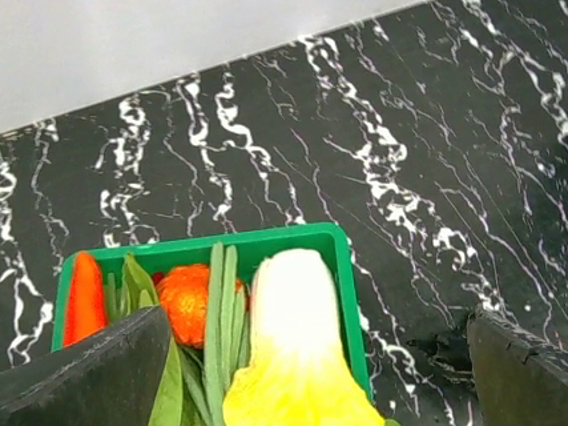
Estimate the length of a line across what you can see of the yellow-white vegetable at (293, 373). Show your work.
Physical size ~ 9.3 cm
Endpoints: (225, 398), (344, 355)
Apparent size = sqrt((344 - 225)**2 + (398 - 355)**2) = 127 px
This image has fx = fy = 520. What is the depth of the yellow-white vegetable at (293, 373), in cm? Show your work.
Depth = focal length * physical size / apparent size = 520 * 9.3 / 127 = 38.1 cm
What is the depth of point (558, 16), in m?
0.650
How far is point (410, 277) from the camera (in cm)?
49.6
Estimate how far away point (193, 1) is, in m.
0.552
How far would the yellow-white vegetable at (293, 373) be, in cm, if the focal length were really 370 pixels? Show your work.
Depth = focal length * physical size / apparent size = 370 * 9.3 / 127 = 27.1 cm
